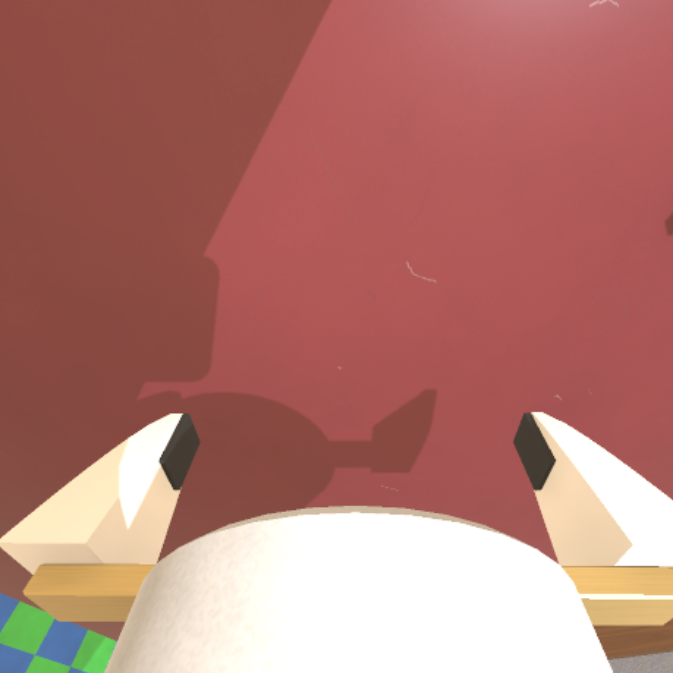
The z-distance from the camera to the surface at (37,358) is 153 millimetres.
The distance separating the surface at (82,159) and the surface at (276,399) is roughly 105 millimetres.
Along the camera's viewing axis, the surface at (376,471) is 190 millimetres out.
